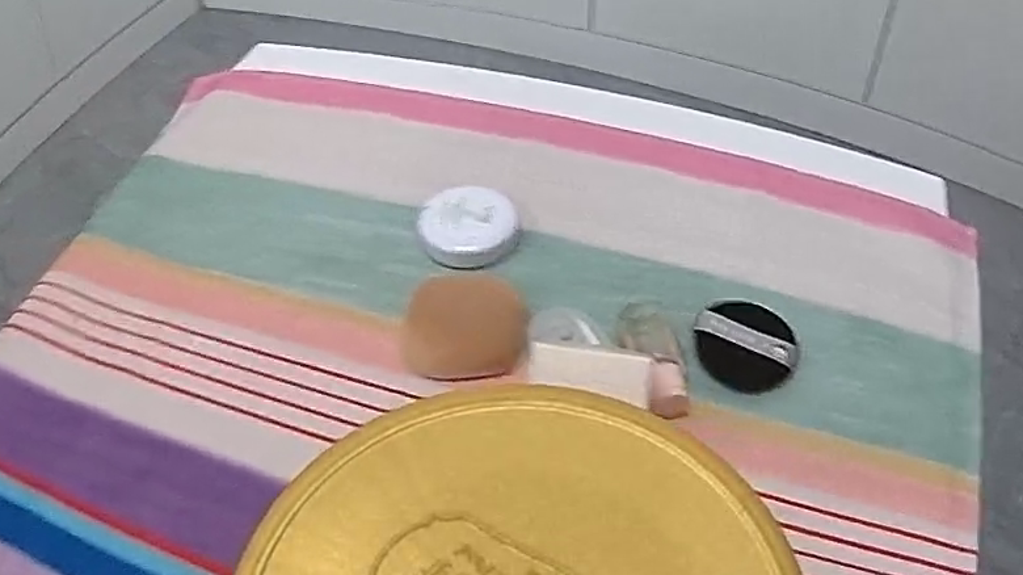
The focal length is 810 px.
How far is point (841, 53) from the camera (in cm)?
111.1
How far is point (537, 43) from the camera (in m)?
1.35
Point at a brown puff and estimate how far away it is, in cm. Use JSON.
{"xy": [463, 330], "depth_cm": 41.2}
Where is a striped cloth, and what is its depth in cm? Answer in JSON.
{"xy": [373, 173], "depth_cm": 50.7}
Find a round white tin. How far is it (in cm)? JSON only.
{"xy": [470, 226], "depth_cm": 45.3}
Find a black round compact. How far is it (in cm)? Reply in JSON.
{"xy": [746, 347], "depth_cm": 40.2}
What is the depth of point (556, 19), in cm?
129.0
